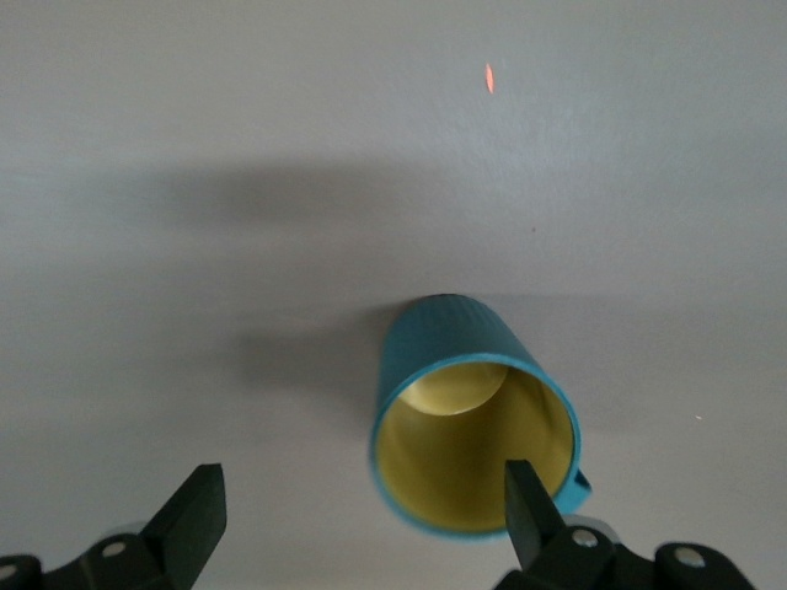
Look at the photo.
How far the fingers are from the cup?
0.135m.
